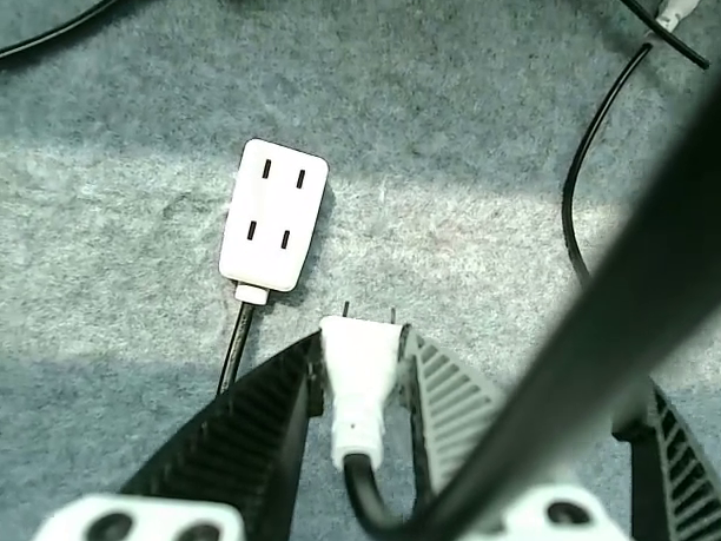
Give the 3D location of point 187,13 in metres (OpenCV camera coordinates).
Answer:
(-0.060, -0.089, 0.186)

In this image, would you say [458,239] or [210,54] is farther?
[458,239]

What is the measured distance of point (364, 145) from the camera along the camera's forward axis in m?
0.207

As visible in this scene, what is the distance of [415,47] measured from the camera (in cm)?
20.6

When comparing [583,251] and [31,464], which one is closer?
[31,464]

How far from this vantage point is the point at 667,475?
0.090m

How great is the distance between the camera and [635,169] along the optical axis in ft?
0.773

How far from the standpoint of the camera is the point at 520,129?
8.67 inches

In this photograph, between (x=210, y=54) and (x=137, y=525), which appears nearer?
(x=137, y=525)

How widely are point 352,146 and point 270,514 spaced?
5.90 inches

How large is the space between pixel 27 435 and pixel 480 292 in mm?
182

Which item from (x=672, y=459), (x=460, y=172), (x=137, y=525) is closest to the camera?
(x=137, y=525)

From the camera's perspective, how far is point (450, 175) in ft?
0.711

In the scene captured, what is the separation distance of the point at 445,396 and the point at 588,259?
15.6 cm

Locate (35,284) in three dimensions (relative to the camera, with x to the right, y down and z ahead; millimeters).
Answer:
(-112, 5, 185)

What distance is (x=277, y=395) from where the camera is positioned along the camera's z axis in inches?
4.25

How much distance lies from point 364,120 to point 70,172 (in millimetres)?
106

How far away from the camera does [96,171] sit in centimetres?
18.6

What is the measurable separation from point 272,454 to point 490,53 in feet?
0.595

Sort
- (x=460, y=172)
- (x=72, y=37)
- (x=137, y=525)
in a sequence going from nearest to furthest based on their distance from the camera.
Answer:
(x=137, y=525) → (x=72, y=37) → (x=460, y=172)

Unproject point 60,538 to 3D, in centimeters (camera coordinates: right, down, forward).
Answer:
(-3.9, 3.5, 7.0)

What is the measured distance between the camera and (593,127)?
0.743 ft

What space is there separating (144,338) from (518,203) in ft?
0.523
